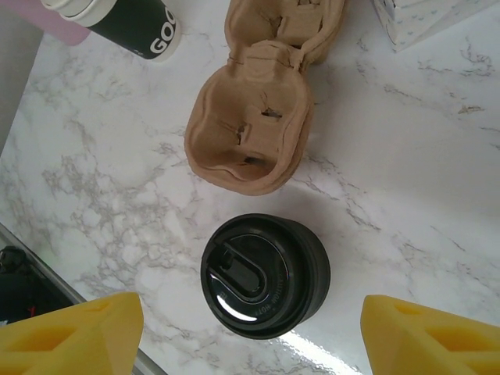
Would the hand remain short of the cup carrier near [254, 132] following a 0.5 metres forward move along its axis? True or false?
false
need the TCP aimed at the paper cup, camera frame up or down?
up
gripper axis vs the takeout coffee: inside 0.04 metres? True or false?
false
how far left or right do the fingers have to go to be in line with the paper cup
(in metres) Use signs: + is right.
-0.128
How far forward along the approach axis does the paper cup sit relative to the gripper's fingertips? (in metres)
0.299
